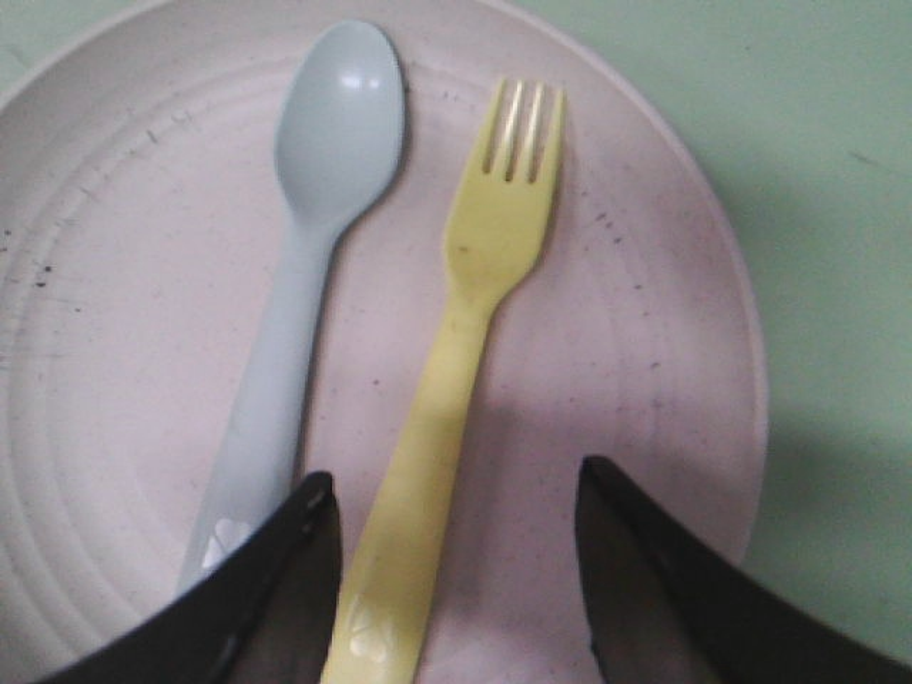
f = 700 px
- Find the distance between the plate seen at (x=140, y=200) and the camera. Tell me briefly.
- About 17.9 centimetres from the camera.
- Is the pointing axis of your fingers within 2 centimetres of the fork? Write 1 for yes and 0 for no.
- 0
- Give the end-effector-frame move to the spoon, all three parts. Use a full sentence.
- 3.2 centimetres to the left, 5.4 centimetres up and 8.5 centimetres forward to get there.
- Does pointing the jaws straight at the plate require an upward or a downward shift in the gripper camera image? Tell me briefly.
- Move up in the image.
